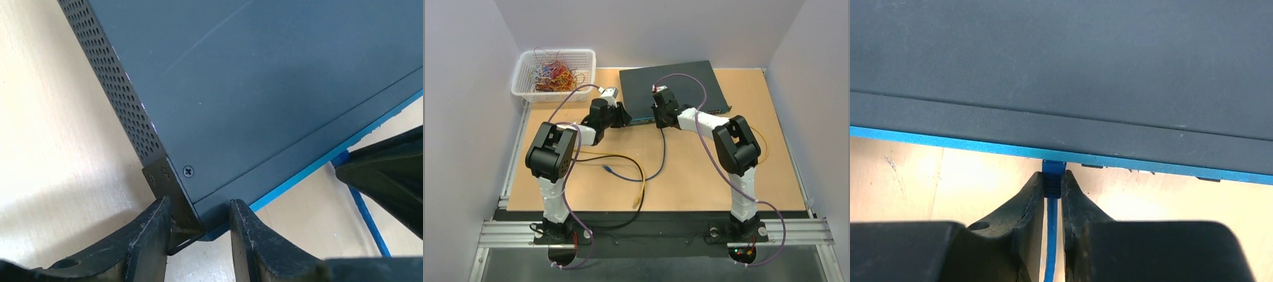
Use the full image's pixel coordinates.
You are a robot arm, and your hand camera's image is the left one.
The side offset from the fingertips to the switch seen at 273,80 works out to 40 mm right.
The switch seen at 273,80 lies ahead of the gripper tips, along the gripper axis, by 67 mm.
